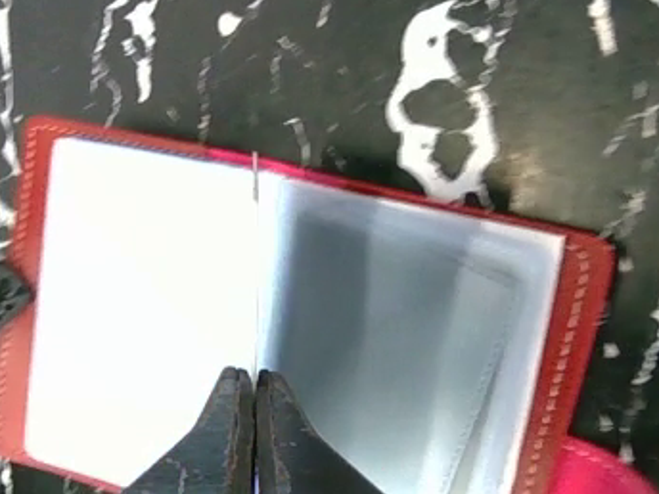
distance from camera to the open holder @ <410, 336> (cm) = 16.8
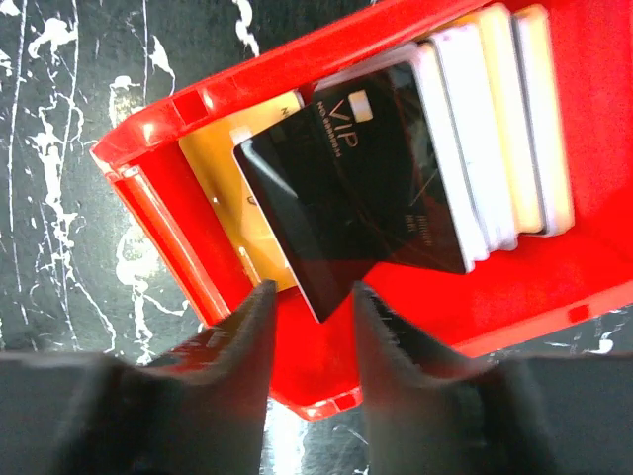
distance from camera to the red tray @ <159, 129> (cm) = 10.3
